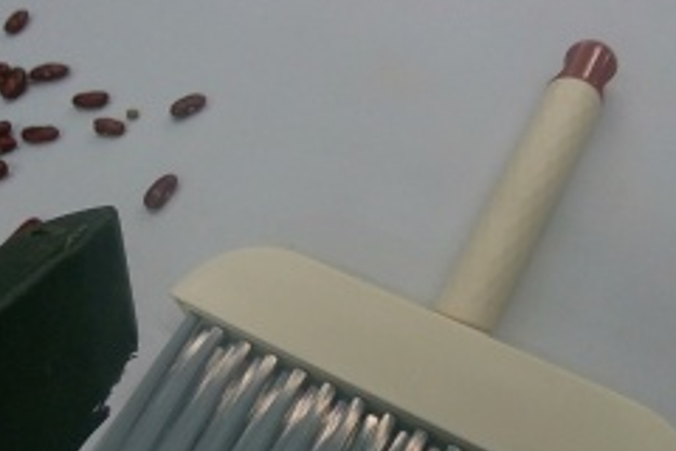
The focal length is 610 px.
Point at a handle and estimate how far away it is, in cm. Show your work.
Pixel: (516, 209)
Opposite edges: (506, 170), (556, 196)
Size in pixels = sqrt((556 - 506)^2 + (196 - 170)^2) = 56 px
Physical size: about 2.0 cm
Depth = focal length * physical size / size in pixels = 610 * 2.0 / 56 = 21.8 cm
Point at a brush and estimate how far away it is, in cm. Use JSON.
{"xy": [339, 432], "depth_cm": 16.4}
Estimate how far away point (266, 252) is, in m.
0.19
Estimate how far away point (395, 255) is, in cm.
21.5
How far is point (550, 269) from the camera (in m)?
0.21
